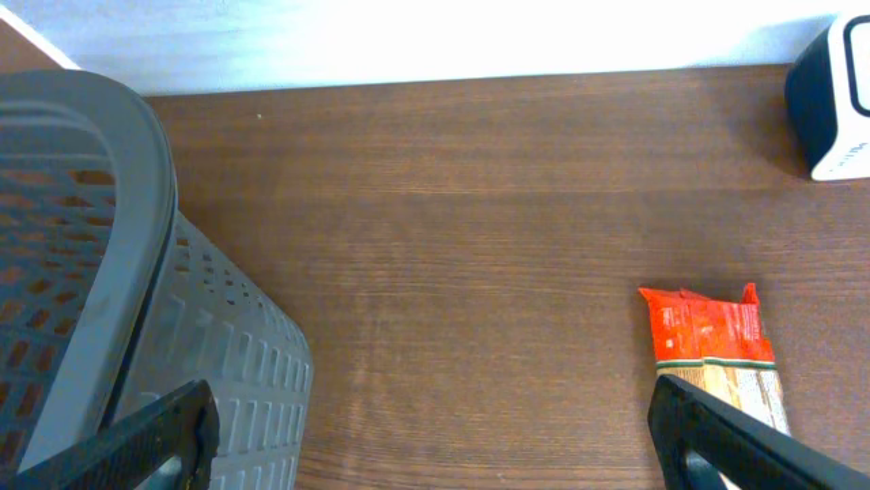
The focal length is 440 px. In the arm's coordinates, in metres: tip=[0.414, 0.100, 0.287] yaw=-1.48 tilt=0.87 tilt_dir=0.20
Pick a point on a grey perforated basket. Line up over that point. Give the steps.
Grey perforated basket: pixel (137, 315)
Spot straight below the gripper: (481, 429)
Offset right in the image ~ -0.099 m
Offset up in the image ~ 0.028 m
Image right, in the arm's axes = (cos(yaw), sin(yaw)) = (cos(-1.48), sin(-1.48)) = (0.091, -0.996)
Image up, in the arm's axes = (-sin(yaw), cos(yaw)) = (0.996, 0.091)
Move = offset right * image right + offset up * image up = -0.099 * (0.091, -0.996) + 0.028 * (0.996, 0.091) = (0.019, 0.101) m
Target = tip + move = (0.414, 0.100) + (0.019, 0.101) = (0.433, 0.201) m
Distance to move = sqrt(0.019**2 + 0.101**2) = 0.103 m
Lined up before moving (within 0.02 m)? 0.103 >= 0.02, so no
